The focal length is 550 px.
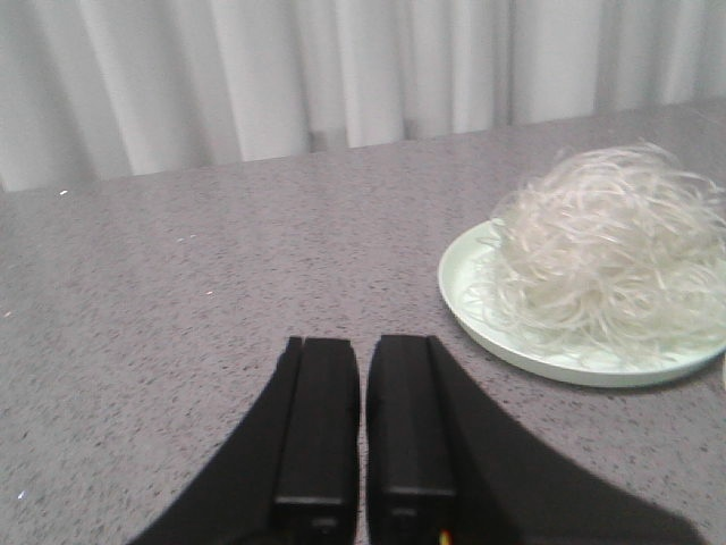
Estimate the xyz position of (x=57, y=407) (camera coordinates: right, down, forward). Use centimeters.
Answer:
(-18.4, 9.5, 33.6)

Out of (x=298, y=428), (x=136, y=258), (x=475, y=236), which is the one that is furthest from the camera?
(x=136, y=258)

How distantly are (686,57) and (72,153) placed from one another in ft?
2.470

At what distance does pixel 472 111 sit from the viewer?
2.209 feet

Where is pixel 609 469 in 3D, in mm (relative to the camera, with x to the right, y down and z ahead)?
(115, 104, 263)

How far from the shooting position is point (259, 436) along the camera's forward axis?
3.18 inches

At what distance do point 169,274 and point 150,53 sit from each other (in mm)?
295

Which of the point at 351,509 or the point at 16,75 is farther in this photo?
the point at 16,75

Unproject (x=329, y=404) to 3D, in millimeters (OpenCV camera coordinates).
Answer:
(-6, 26, 92)

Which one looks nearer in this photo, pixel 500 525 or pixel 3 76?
pixel 500 525

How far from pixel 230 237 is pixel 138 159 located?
0.765 ft

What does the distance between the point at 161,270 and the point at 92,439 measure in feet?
0.576

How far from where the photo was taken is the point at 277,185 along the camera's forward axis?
592 mm

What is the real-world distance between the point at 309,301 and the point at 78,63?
44.4 centimetres

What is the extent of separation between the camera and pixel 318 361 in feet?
0.343

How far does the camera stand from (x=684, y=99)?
692mm

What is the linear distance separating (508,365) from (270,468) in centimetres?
27.6

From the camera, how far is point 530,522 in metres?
0.061

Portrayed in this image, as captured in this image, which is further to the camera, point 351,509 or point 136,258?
point 136,258

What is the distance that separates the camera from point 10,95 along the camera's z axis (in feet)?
2.039

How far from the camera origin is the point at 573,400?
0.302 meters

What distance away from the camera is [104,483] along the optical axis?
0.284 m

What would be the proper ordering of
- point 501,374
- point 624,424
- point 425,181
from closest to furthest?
point 624,424
point 501,374
point 425,181
